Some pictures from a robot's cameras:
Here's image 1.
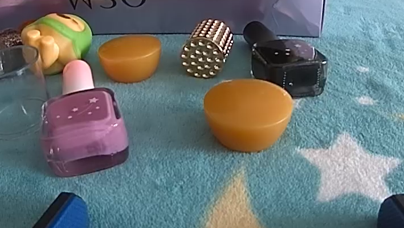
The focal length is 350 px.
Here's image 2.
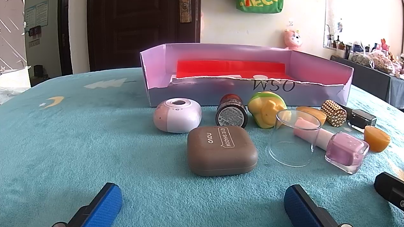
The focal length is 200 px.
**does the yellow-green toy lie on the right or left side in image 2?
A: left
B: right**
B

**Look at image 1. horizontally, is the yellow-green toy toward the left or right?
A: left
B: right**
A

